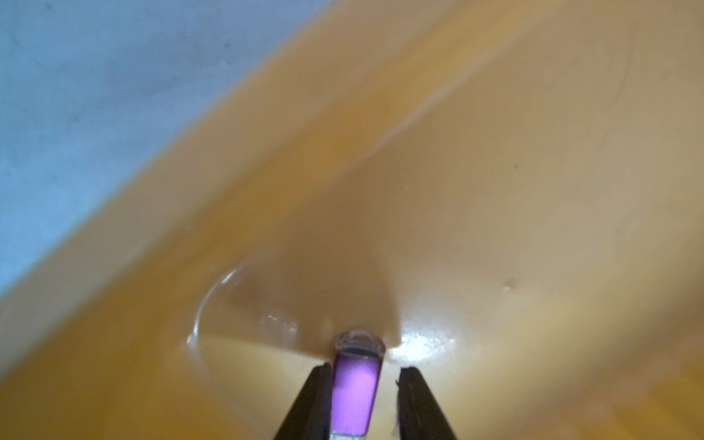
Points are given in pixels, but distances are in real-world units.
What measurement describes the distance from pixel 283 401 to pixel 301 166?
0.267 ft

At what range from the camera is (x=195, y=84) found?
8.5cm

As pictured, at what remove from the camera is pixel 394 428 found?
0.378ft

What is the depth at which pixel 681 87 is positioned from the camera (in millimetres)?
84

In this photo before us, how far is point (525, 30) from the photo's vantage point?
79 millimetres

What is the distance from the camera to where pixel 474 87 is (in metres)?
0.083

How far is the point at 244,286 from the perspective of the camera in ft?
0.322

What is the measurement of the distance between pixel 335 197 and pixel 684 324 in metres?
0.146

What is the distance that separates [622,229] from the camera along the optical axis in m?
0.096

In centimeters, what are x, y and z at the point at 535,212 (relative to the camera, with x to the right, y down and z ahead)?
(6.1, -0.2, 9.3)

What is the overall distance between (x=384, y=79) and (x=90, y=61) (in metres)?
0.080

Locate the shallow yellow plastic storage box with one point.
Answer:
[545, 187]

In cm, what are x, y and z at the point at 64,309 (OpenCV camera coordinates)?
(-9.4, 2.7, 10.2)

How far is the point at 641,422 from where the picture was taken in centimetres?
10.3

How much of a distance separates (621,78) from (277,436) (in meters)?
0.131

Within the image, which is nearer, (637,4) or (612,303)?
(637,4)

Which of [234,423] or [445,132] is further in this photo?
[234,423]
